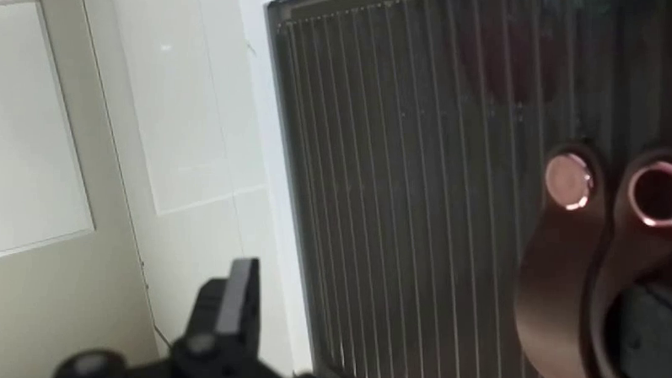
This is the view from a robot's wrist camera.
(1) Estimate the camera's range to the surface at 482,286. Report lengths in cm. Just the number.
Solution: 22.6
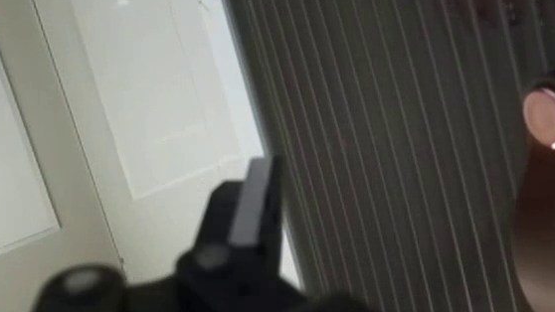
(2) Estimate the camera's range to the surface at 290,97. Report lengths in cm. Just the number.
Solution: 30.9
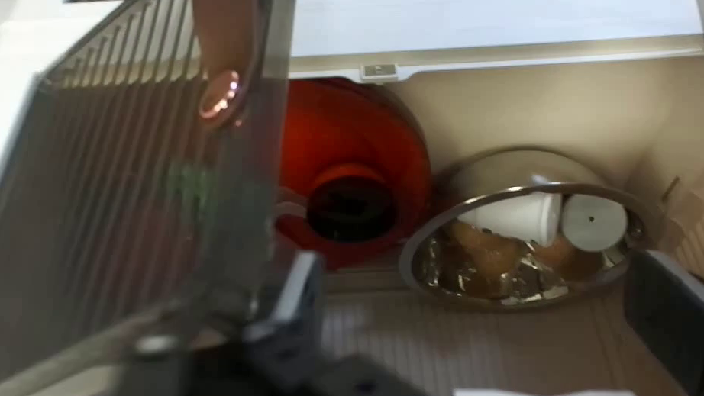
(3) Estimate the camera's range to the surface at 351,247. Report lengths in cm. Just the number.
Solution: 45.9
